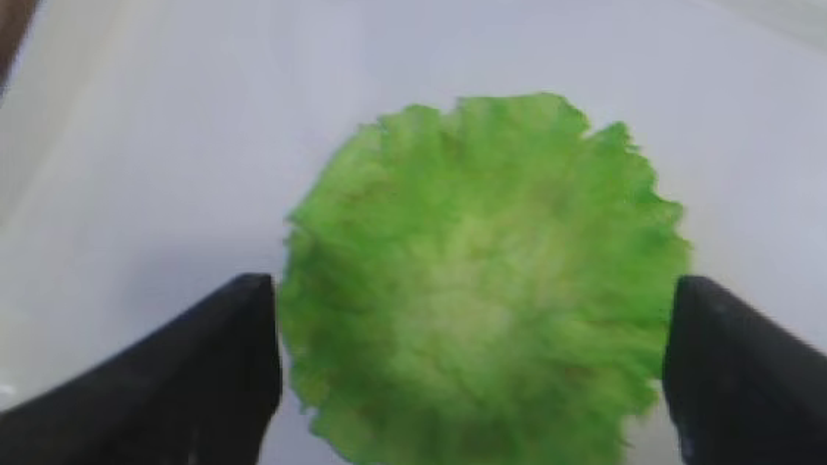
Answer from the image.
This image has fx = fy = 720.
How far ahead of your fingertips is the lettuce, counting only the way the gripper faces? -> 7 centimeters
